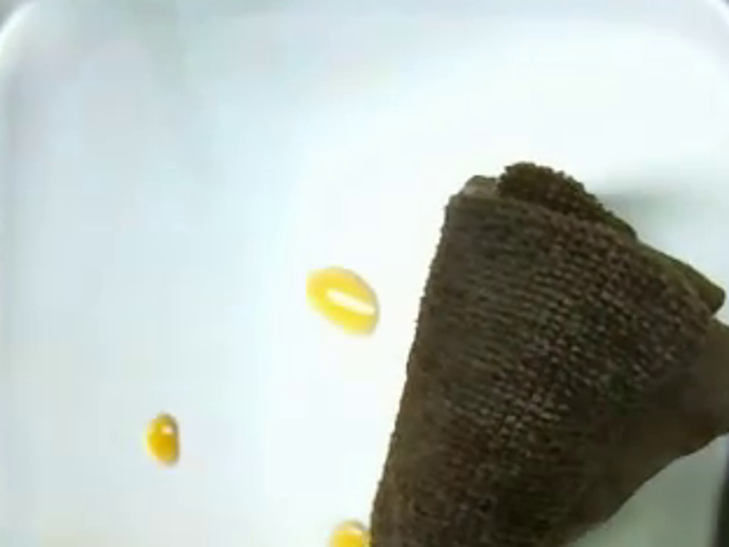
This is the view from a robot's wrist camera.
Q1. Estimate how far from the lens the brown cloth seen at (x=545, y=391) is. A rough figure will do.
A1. Around 10 cm

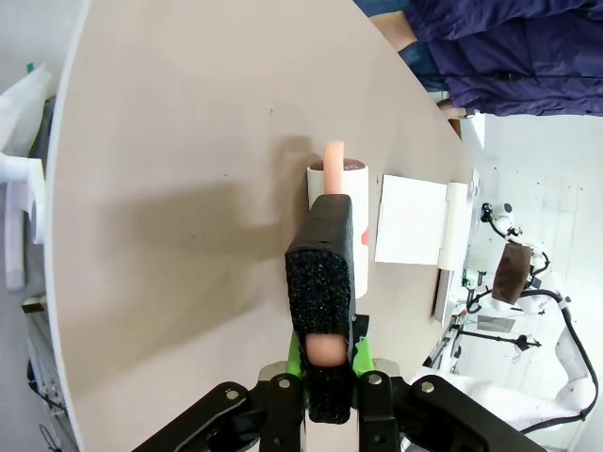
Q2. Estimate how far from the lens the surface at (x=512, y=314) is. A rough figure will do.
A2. Around 269 cm

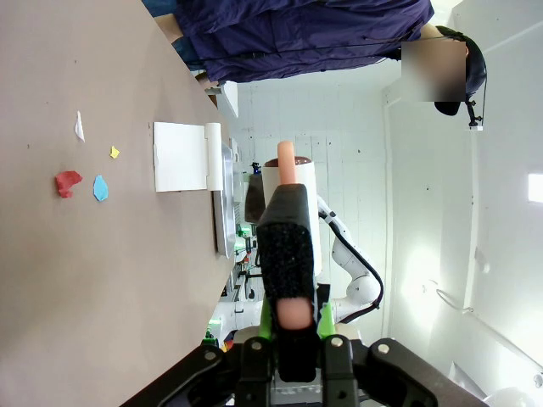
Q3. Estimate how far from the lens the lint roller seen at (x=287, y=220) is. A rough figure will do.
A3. Around 9 cm

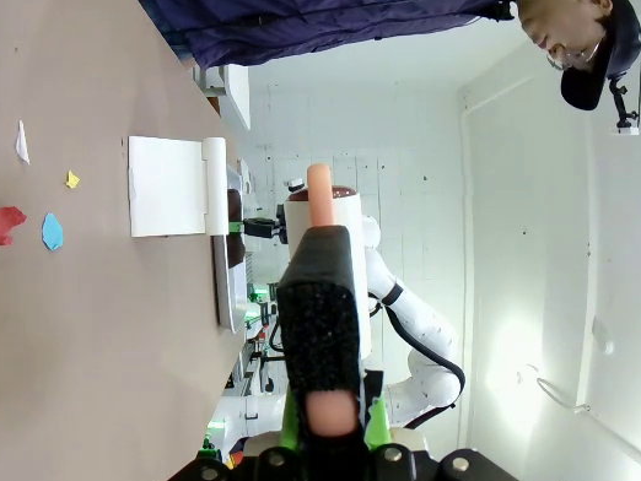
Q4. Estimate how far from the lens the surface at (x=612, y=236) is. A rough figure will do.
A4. Around 212 cm

